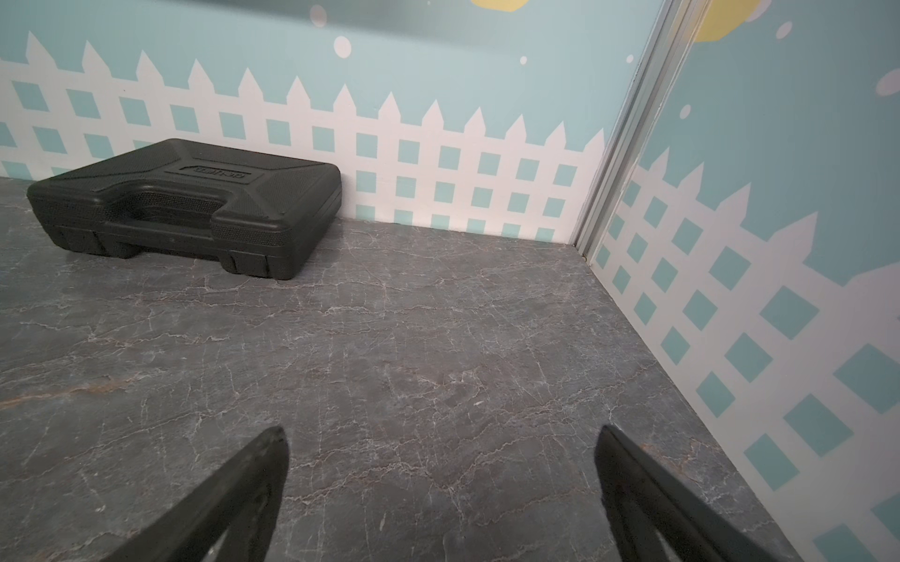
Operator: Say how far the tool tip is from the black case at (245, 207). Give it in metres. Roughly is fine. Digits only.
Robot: 0.31
